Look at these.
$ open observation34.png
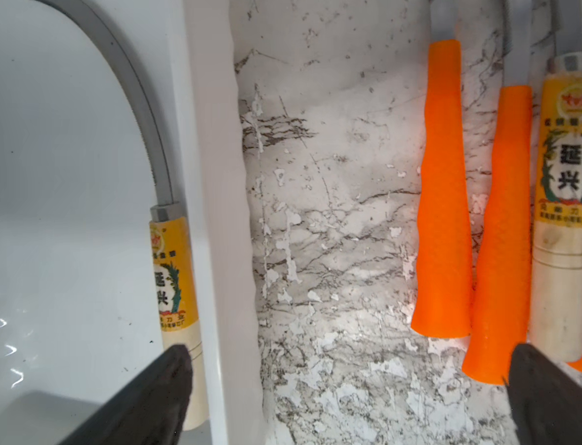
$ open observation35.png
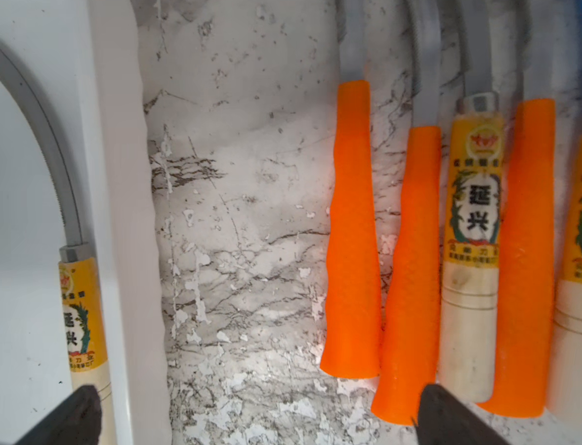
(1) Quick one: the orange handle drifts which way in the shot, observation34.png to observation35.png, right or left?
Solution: Left
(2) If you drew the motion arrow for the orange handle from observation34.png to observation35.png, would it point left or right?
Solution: Left
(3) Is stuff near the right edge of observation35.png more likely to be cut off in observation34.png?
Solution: Yes
